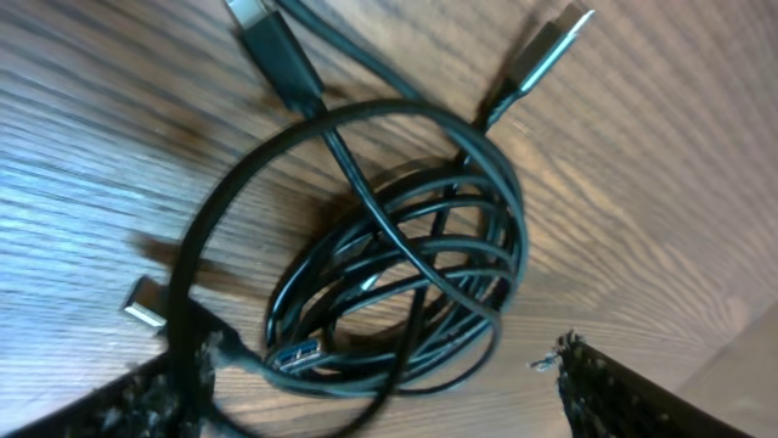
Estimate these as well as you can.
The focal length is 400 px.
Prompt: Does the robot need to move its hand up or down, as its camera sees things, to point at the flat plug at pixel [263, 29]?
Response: up

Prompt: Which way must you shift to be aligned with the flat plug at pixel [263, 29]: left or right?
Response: left

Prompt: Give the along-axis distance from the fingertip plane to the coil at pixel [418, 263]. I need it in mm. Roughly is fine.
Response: 45

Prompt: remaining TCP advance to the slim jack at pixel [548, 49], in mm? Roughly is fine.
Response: 72

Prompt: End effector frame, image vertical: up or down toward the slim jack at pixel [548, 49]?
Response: up

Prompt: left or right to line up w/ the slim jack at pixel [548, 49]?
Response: right

